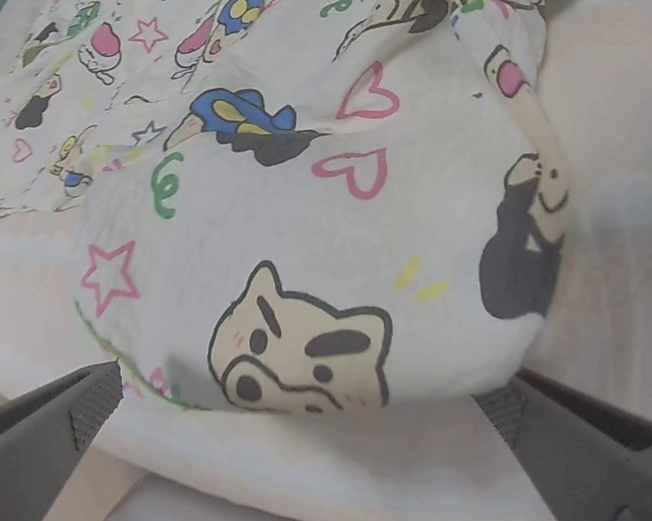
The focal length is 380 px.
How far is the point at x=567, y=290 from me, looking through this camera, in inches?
About 3.7 inches.
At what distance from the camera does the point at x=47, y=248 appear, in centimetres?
About 19.8 centimetres.
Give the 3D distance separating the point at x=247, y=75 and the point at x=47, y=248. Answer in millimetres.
About 171 millimetres.
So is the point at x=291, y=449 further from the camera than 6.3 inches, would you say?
No.
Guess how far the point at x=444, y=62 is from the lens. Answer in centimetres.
About 10.6 centimetres.
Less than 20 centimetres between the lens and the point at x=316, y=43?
Yes.
